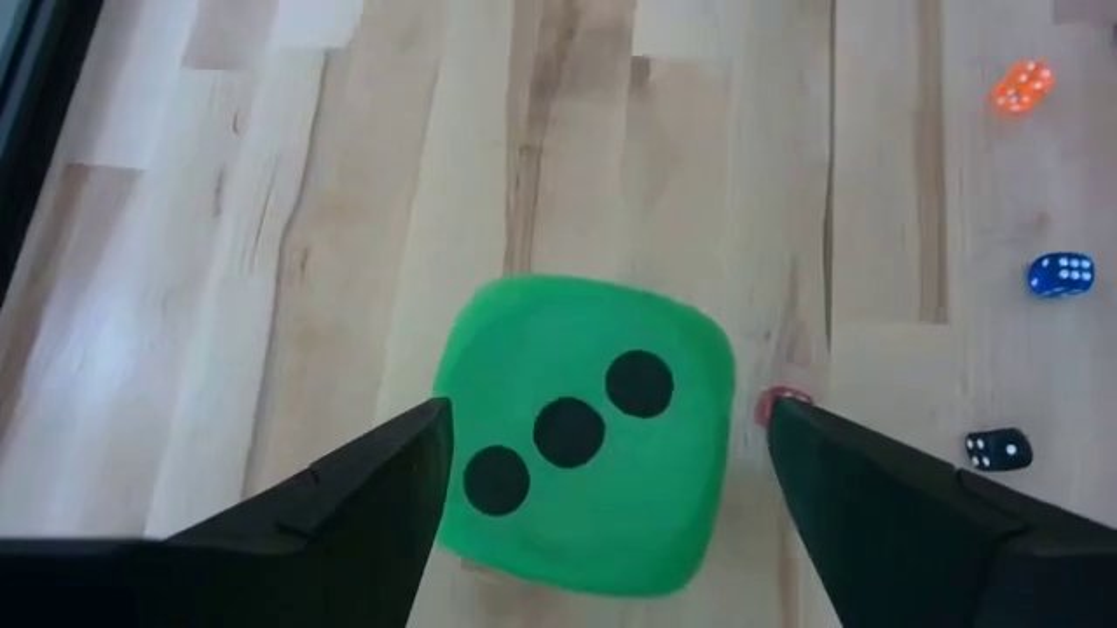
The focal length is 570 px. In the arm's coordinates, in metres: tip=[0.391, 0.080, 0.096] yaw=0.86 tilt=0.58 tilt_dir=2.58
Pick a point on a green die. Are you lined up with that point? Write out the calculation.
Green die: at (580, 438)
Spot straight below the gripper: (617, 424)
Offset right in the image ≈ -0.009 m
Offset up in the image ≈ -0.003 m
Image right, in the arm's axes = (cos(yaw), sin(yaw)) = (cos(0.86), sin(0.86)) = (0.652, 0.758)
Image up, in the arm's axes = (-sin(yaw), cos(yaw)) = (-0.758, 0.652)
Move = offset right · image right + offset up · image up = -0.009 · (0.652, 0.758) + (-0.003) · (-0.758, 0.652) = (-0.004, -0.009) m
Goal = tip + move = (0.391, 0.080) + (-0.004, -0.009) = (0.387, 0.071) m
Distance to move = √((-0.004)² + (-0.009)²) = 0.010 m
Lined up (within 0.02 m)? 0.010 < 0.02, so yes
